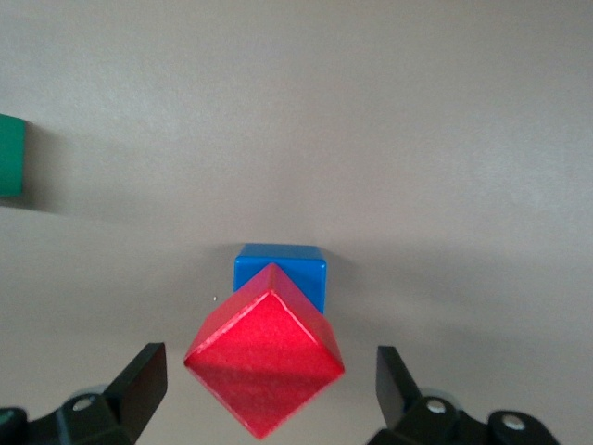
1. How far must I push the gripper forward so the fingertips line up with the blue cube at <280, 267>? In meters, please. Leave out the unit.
0.033
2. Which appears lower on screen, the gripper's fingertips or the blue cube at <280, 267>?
the gripper's fingertips
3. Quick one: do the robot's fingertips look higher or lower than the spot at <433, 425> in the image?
higher
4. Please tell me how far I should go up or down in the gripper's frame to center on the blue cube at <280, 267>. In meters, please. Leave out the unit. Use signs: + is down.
-0.033
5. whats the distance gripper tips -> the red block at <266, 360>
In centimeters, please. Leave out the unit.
1.3
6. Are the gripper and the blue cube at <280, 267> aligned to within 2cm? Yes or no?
no
